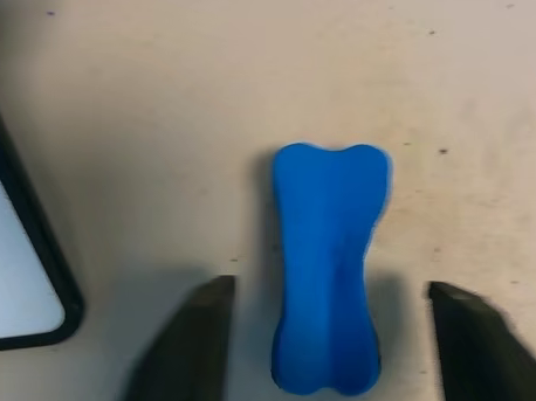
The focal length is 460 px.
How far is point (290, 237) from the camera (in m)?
0.13
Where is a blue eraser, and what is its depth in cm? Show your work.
Location: (327, 268)
Edge pixels: (324, 388), (332, 150)
Apparent span = √((332 - 324)² + (388 - 150)²) = 238 px
True span ≈ 6.7 cm
Distance from the camera = focal length · true span / apparent span = 460 · 6.7 / 238 = 12.9 cm
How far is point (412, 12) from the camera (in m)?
0.14
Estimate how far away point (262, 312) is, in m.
0.14
